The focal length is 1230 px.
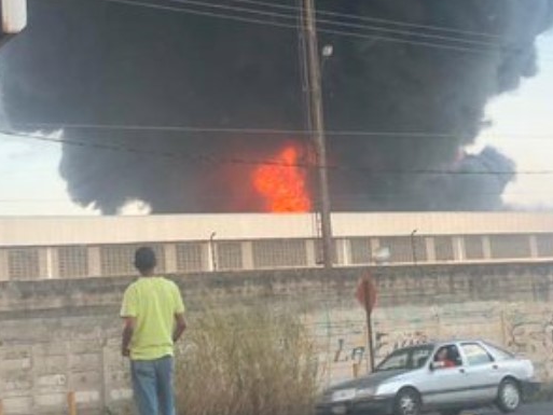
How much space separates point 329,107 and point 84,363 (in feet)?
31.2

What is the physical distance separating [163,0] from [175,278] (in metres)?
8.17

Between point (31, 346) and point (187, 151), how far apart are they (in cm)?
1046

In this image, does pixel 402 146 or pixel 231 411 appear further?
pixel 402 146

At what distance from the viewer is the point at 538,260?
8034mm

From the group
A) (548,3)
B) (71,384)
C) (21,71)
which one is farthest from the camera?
(21,71)

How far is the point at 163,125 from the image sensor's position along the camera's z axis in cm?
2518

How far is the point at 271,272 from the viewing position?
51.0 feet

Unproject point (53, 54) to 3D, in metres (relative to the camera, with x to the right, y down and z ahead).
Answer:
(-3.89, -2.68, 21.74)

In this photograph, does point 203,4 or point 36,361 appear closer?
point 36,361

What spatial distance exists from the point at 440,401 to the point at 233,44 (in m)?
12.4

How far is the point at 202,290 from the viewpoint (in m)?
13.6

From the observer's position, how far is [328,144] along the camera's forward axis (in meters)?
24.4

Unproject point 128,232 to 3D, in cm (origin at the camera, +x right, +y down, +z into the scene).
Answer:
(-249, 42, 2102)

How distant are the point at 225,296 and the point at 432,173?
32.3ft

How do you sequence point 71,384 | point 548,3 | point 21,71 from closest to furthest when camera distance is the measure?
point 548,3, point 71,384, point 21,71

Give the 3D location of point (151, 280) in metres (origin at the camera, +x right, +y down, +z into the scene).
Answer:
(-0.69, 0.41, 6.89)

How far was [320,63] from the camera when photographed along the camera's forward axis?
21.1 m

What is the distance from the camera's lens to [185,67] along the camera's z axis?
23823 mm

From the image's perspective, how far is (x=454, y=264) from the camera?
12.4m

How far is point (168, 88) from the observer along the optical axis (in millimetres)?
24505

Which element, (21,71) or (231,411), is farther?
(21,71)

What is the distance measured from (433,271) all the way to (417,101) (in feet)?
27.6
